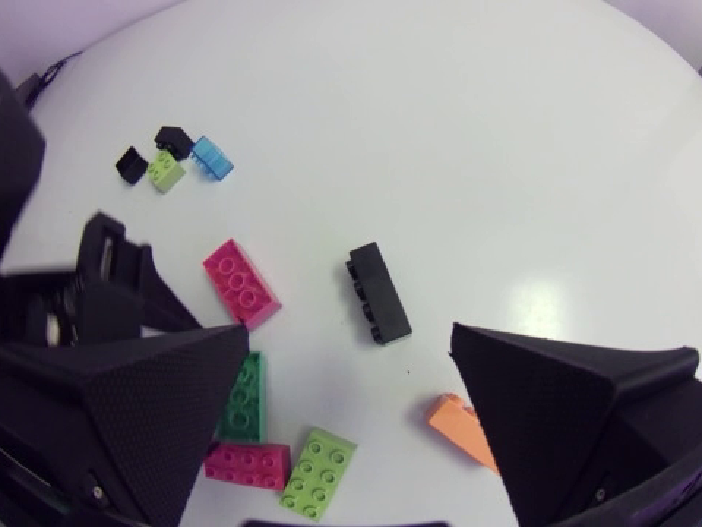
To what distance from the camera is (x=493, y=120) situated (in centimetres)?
26.5

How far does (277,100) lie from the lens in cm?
31.1

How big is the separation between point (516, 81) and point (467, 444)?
330mm

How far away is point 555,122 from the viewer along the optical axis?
0.255 m

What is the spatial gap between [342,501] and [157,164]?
0.343m

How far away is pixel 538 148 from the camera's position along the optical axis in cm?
25.0

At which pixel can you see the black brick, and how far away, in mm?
(380, 294), 204 mm

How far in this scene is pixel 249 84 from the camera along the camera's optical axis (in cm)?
32.8

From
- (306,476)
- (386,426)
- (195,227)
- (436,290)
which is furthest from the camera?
(195,227)

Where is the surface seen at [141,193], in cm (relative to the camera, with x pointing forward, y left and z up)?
(30.5, 22.9, 7.3)

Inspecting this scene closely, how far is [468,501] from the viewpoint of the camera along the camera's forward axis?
0.590 feet

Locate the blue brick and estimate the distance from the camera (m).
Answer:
(214, 157), 0.269 m

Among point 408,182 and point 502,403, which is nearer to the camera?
point 502,403

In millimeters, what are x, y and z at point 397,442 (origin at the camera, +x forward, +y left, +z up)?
(202, -31, -122)

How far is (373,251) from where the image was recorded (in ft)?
0.698

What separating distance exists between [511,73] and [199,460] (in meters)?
0.388

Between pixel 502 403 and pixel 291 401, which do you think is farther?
pixel 291 401

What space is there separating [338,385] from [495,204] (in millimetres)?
179

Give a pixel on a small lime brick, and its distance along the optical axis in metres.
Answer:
(164,174), 0.285 metres

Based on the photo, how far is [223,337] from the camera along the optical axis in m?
0.090
